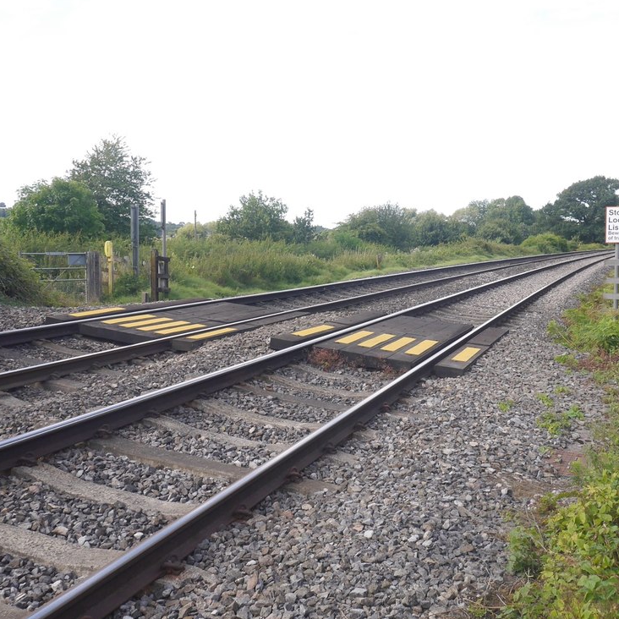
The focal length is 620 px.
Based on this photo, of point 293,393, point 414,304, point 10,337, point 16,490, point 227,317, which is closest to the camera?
point 16,490

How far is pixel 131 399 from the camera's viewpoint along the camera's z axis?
502cm

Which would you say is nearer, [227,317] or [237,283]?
[227,317]

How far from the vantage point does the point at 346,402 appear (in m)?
5.85

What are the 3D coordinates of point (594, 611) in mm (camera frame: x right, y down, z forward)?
(1065, 1131, 2292)

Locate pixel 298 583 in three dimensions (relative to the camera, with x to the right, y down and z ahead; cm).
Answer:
(-5, 130, 290)

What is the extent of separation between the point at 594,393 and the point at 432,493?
3.36 metres

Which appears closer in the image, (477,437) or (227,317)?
(477,437)

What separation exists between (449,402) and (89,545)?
3.73 m

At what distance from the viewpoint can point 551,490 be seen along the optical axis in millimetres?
3979

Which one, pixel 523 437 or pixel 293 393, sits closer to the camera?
pixel 523 437

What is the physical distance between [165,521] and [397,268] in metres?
24.3

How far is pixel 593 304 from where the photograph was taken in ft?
46.3

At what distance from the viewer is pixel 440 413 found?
5.54 m

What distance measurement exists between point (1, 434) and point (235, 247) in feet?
55.5

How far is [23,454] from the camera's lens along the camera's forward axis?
404cm

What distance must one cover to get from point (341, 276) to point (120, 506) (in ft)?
63.2

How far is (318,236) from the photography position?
36.7m

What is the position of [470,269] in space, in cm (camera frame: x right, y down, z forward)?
(726, -181, 2781)

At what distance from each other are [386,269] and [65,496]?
23.3 m

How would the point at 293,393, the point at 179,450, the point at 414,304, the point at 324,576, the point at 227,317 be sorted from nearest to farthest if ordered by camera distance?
the point at 324,576
the point at 179,450
the point at 293,393
the point at 227,317
the point at 414,304

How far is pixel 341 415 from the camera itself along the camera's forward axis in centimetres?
500

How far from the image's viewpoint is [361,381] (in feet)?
22.0
